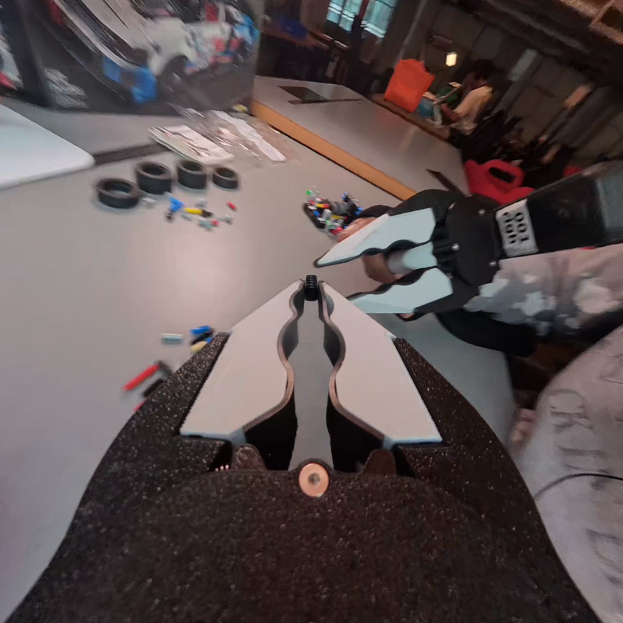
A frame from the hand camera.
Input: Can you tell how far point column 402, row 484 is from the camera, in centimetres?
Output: 5.1 centimetres
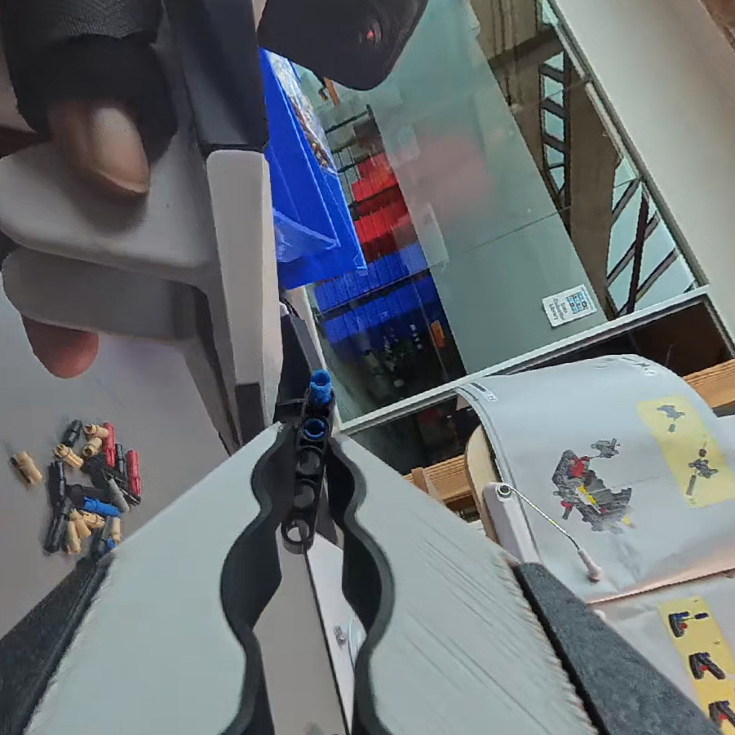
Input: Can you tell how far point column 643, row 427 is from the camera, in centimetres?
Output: 57.1 centimetres
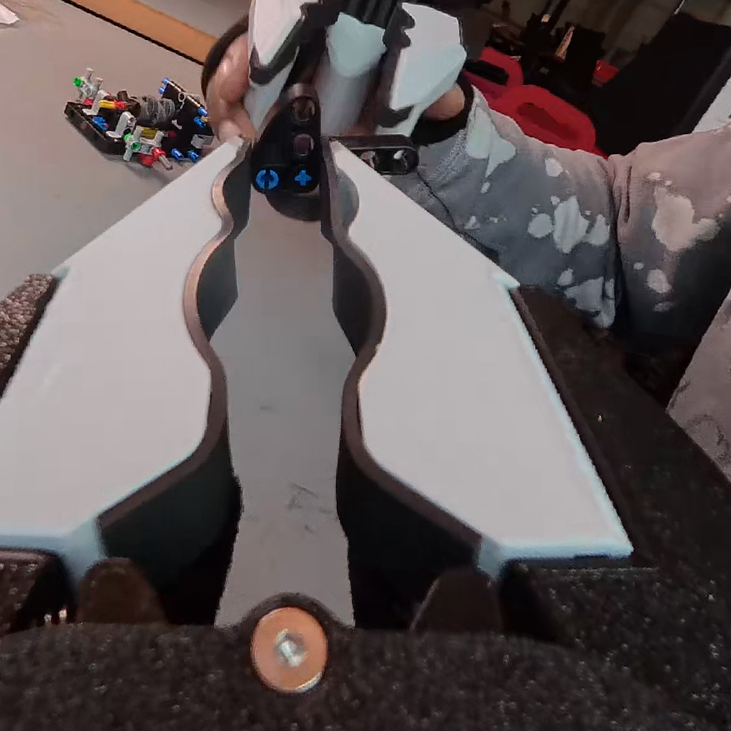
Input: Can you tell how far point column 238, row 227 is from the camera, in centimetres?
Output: 12.2 centimetres
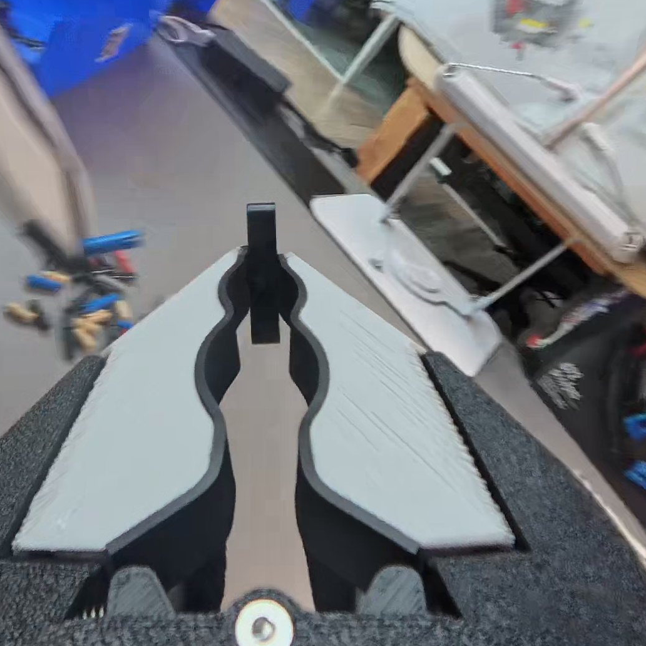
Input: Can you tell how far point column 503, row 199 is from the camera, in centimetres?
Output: 172.4 centimetres
